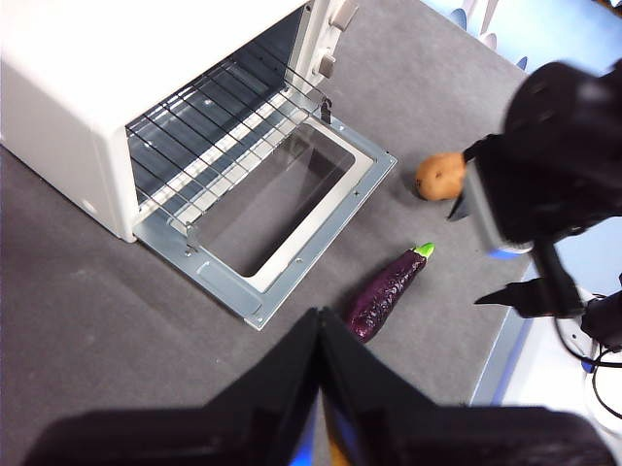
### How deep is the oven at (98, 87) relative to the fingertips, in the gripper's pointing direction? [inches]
8.7in.

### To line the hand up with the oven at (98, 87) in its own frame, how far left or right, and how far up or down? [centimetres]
The gripper should go 15.5cm left and 5.8cm up.

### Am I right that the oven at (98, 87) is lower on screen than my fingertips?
No.

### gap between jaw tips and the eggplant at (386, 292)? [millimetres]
It's 378mm.

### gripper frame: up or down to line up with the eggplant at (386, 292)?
It's down.

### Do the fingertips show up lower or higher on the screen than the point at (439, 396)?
The fingertips are higher in the photo.

